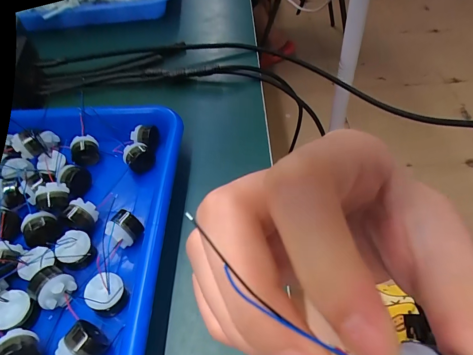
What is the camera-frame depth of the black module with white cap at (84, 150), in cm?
27.4
